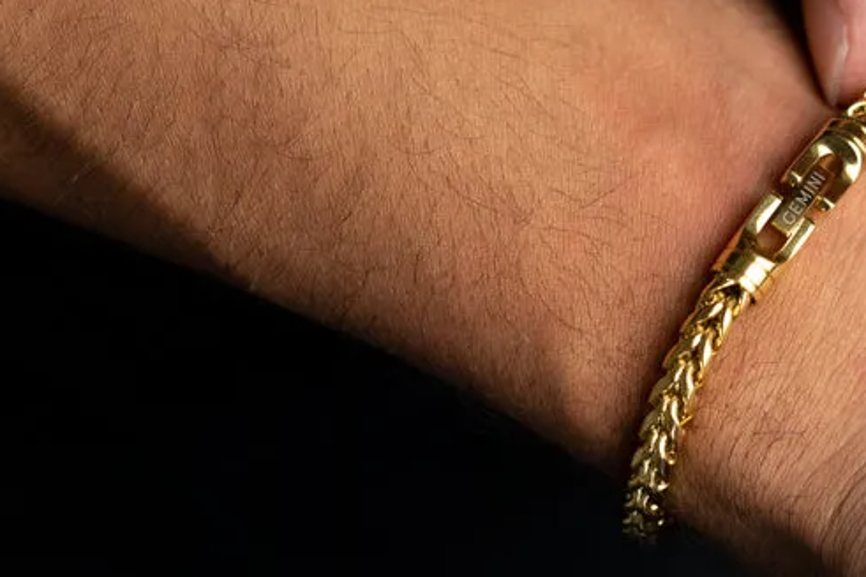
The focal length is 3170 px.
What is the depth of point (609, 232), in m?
0.338
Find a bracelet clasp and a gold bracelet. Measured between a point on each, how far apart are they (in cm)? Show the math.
Bracelet clasp: at (794, 205), depth ≈ 32.9 cm
Gold bracelet: at (750, 283), depth ≈ 32.9 cm
Gap in the image plane ≈ 0.9 cm
Depth gap = 32.9 - 32.9 = 0.0 cm
Total distance = √(gap in the image plane² + depth gap²) = √(0.9² + 0.0²) = 0.9 cm
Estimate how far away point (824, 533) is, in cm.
33.1
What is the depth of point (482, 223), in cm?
33.9
